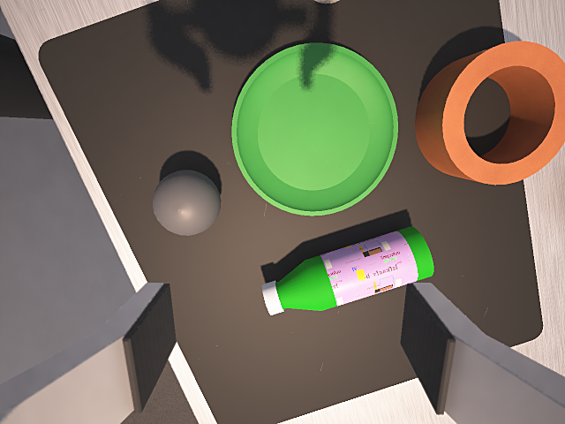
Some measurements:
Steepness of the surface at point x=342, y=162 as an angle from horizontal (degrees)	0
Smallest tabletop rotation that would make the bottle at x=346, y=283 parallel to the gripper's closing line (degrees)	17
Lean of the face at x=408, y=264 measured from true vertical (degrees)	80
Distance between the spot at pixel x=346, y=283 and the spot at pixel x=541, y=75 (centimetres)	23
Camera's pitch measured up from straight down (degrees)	15
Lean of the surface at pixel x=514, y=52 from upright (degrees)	90
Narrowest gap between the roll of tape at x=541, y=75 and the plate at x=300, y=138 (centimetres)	2
